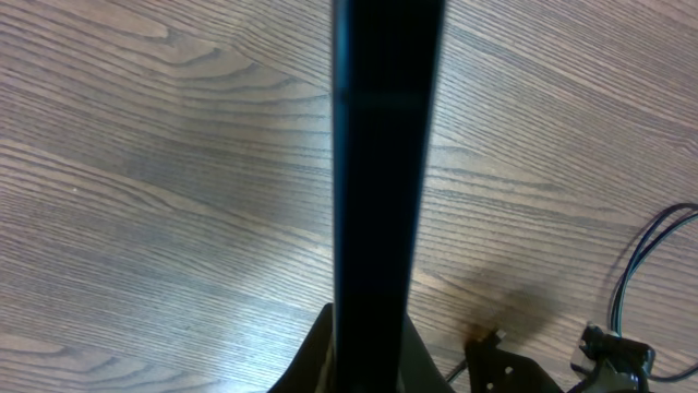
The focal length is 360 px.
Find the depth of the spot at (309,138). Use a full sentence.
The spot at (309,138) appears at a camera distance of 30.1 cm.
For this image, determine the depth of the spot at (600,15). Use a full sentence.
The spot at (600,15) appears at a camera distance of 31.3 cm.
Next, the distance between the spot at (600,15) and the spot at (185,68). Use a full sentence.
The actual distance between the spot at (600,15) and the spot at (185,68) is close to 36.0 cm.
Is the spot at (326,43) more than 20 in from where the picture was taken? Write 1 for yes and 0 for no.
0
